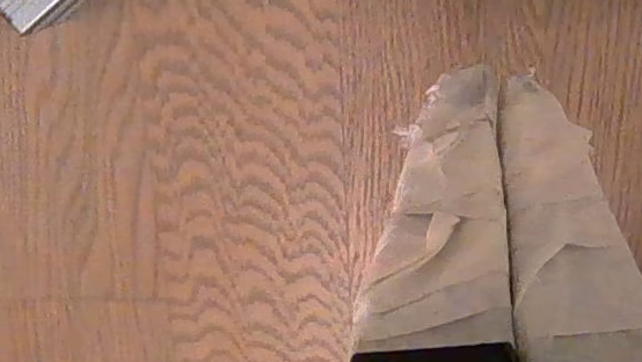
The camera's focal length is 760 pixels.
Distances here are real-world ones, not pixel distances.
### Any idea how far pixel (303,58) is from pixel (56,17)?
Pixel (303,58) and pixel (56,17) are 150 mm apart.

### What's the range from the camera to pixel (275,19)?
Pixel (275,19) lies at roughly 490 mm from the camera.

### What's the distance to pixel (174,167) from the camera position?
The estimated depth of pixel (174,167) from the camera is 539 mm.

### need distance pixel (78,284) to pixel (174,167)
The 3D distance between pixel (78,284) and pixel (174,167) comes to 122 mm.

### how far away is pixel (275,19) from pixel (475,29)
In the real scene, pixel (475,29) and pixel (275,19) are separated by 130 mm, point to point.

